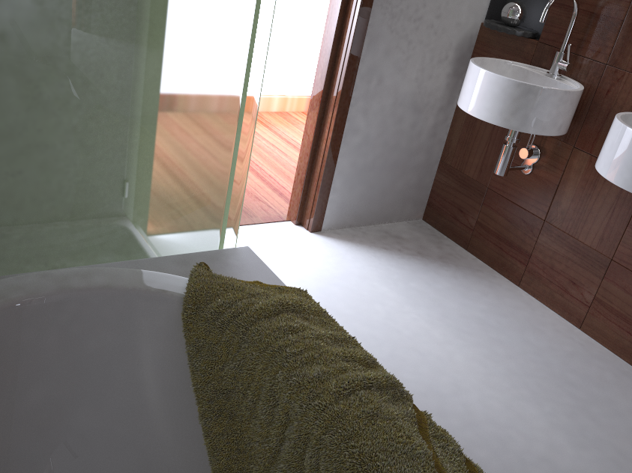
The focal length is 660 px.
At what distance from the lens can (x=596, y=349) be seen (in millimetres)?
2527

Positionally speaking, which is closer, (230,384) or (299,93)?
(230,384)

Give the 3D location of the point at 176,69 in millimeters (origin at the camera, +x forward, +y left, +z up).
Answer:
(1416, 299, 358)

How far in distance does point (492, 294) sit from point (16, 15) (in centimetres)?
210

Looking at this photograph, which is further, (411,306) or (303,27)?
(303,27)

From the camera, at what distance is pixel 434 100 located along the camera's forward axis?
294cm

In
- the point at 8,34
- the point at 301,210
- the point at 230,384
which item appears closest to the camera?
the point at 8,34

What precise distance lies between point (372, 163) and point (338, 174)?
182mm

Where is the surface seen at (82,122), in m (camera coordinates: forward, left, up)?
(1.36, 0.48, 0.24)

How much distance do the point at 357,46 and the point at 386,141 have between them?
1.59 ft

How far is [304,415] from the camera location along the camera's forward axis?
1186 millimetres

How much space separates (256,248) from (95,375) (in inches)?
51.8

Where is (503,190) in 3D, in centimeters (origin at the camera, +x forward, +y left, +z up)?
(286, -80, 20)

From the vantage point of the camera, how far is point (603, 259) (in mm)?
2517

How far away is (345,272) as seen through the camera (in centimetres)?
267

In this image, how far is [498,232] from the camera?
9.54 ft

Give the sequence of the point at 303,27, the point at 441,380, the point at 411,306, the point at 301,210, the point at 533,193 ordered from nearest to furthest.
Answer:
the point at 441,380
the point at 411,306
the point at 533,193
the point at 301,210
the point at 303,27

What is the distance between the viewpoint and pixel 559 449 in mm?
1975

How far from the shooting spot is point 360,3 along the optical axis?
2.49 m

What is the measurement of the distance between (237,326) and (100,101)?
21.4 inches

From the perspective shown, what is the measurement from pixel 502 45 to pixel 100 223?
1.97 meters

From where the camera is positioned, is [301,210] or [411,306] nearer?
[411,306]

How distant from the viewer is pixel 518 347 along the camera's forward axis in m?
2.43
